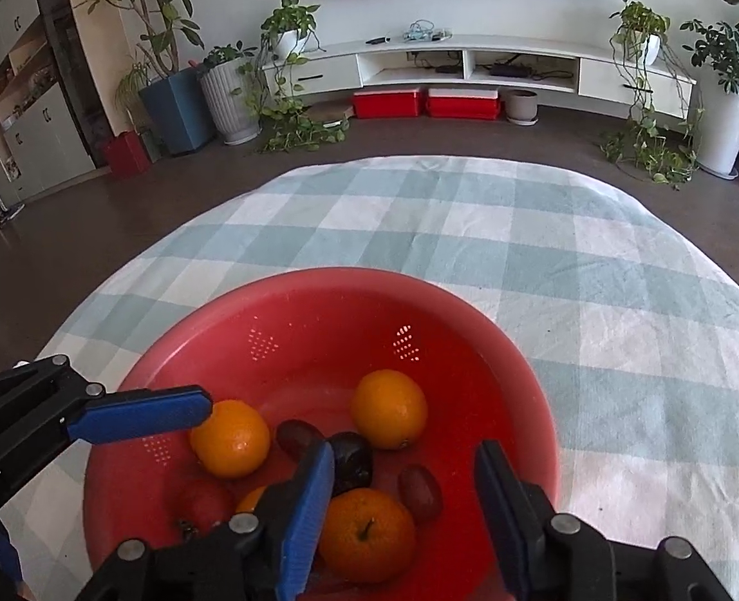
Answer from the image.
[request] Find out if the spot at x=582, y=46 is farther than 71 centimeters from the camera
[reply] yes
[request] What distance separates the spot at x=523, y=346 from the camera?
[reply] ~21.6 centimeters
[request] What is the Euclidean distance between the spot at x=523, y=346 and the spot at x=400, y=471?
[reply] ~10.3 centimeters
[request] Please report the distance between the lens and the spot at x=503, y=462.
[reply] ~9.0 centimeters
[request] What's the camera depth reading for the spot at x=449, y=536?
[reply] ~13.4 centimeters
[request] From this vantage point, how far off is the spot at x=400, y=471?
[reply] ~16.9 centimeters
